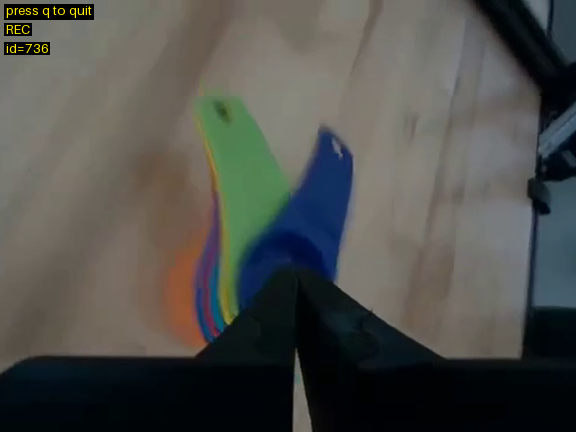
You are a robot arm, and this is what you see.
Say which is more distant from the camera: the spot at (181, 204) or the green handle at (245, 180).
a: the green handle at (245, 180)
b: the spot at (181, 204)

b

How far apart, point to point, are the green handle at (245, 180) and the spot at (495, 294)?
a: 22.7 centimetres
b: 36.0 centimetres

b

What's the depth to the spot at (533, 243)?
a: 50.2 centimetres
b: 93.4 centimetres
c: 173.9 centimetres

a

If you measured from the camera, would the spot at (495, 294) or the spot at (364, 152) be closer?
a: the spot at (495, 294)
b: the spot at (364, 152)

b

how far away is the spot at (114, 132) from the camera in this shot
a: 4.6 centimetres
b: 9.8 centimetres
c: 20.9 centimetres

c

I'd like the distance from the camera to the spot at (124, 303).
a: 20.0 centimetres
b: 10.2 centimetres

a

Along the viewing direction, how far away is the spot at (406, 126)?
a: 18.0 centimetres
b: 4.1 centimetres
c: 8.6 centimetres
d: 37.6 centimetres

d

